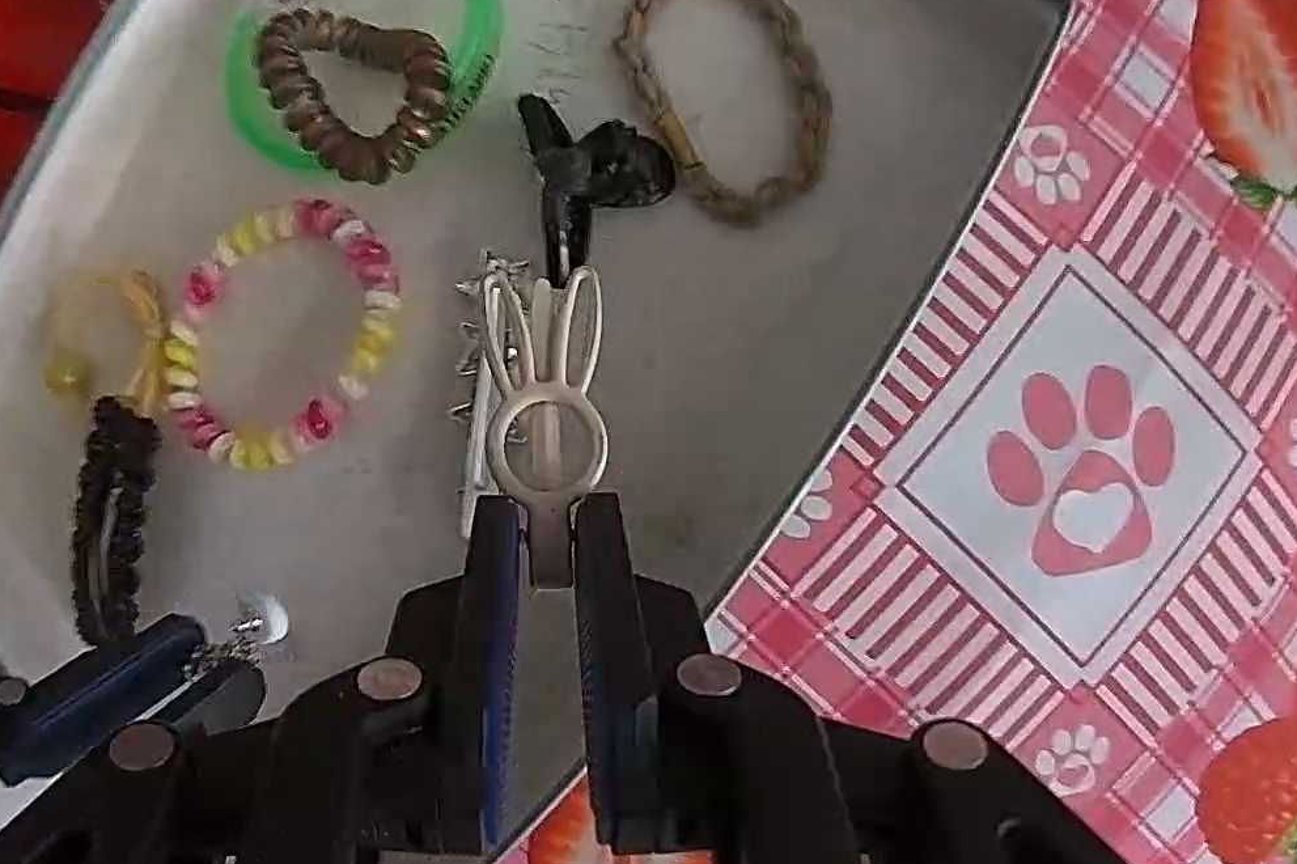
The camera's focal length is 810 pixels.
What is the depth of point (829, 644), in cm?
15.5
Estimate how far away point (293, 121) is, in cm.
17.2
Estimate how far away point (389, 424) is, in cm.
18.4
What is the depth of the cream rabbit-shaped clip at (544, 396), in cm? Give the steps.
True size ~ 5.1 cm
Edges: (539, 280), (554, 588)
Size in the image = sqrt((554 - 539)**2 + (588 - 280)**2) = 308 px
Depth = focal length * true size / size in the image = 810 * 5.1 / 308 = 13.4 cm
